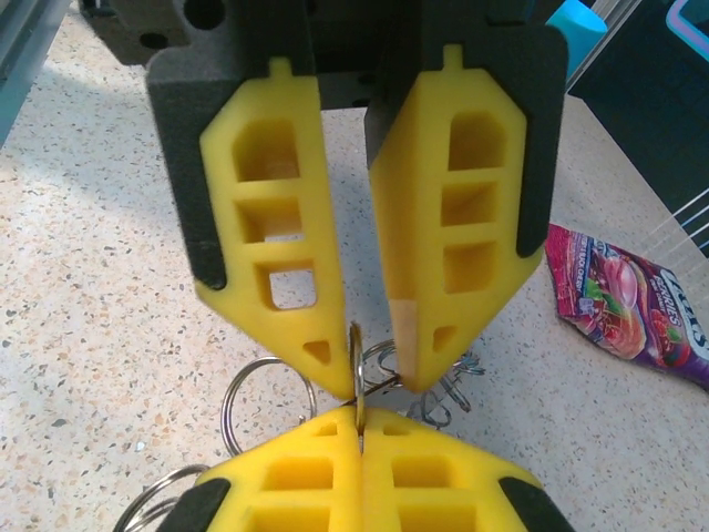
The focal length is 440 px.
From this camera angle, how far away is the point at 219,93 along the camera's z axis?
0.069 meters

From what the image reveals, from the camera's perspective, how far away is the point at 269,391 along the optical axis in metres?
0.233

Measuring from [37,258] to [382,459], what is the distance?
0.788ft

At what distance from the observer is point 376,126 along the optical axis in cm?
11.4

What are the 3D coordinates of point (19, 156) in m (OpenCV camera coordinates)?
(-0.206, -0.070, 0.263)

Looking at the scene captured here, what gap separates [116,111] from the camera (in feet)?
1.036

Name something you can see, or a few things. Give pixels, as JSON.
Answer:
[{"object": "thin grey metal keyring", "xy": [357, 353]}]

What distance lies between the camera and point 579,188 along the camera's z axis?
1.681 feet

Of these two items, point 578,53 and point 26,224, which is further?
point 578,53

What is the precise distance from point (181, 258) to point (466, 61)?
0.228 m

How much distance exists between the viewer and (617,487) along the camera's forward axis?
0.908ft

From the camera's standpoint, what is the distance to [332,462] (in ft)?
0.226

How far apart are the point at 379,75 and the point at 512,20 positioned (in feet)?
0.126

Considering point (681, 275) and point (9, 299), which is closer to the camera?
point (9, 299)

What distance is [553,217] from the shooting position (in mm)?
451

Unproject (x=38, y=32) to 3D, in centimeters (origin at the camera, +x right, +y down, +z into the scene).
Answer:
(-25.3, -18.9, 34.2)

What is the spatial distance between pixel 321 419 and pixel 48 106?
0.326m

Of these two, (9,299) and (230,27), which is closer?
(230,27)
